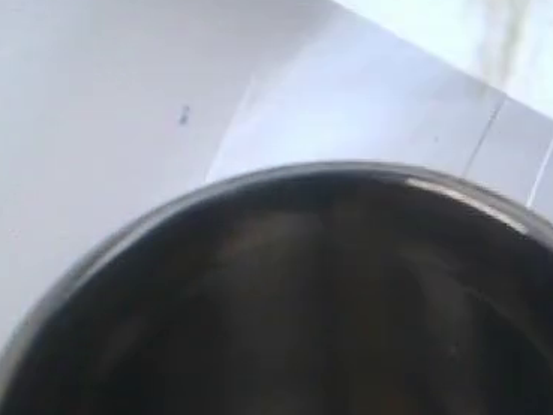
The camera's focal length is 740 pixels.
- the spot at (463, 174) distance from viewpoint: 52 cm
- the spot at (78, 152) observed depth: 48 cm
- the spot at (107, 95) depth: 48 cm
